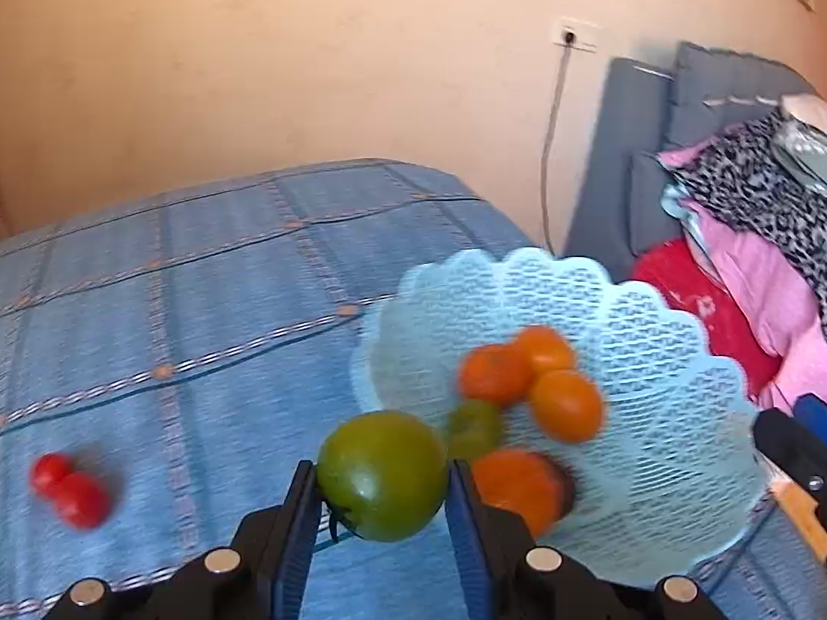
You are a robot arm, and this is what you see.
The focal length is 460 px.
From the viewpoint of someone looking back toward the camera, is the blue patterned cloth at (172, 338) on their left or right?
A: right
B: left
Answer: A
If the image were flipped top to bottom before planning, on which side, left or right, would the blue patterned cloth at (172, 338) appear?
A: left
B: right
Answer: A
